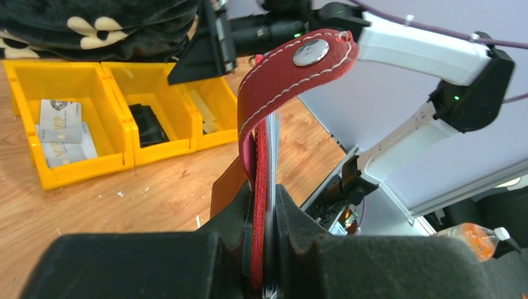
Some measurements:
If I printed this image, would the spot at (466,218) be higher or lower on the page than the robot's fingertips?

lower

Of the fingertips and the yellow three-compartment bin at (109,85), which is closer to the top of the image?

the yellow three-compartment bin at (109,85)

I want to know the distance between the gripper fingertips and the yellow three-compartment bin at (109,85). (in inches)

approximately 15.9 inches

